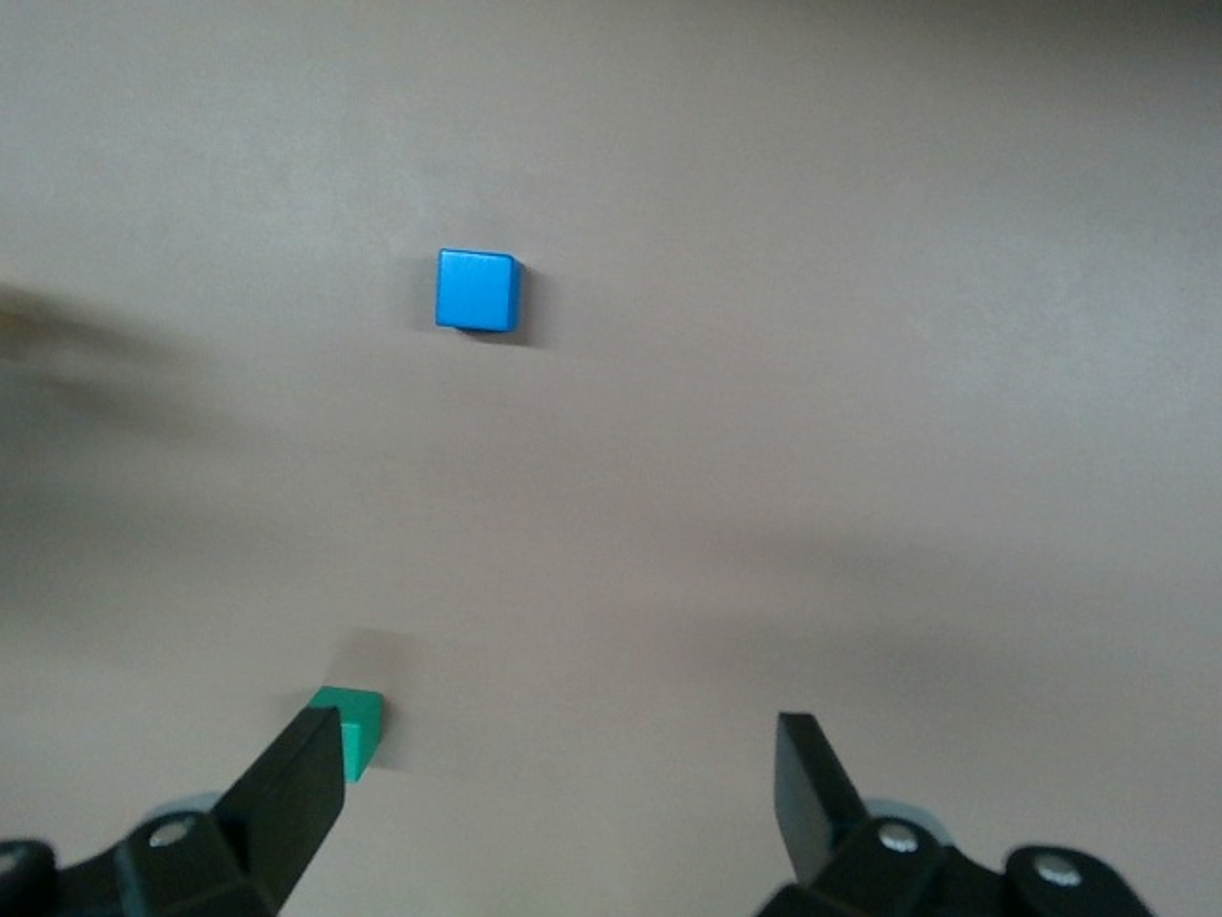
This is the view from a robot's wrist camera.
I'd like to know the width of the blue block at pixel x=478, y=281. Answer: 5.2 centimeters.
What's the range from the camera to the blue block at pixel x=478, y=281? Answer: 48.6 centimeters.
